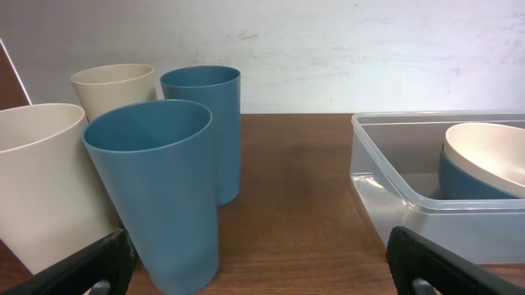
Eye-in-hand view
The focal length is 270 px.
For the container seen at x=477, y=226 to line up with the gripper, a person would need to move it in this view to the left.
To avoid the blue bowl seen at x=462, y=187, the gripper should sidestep left.
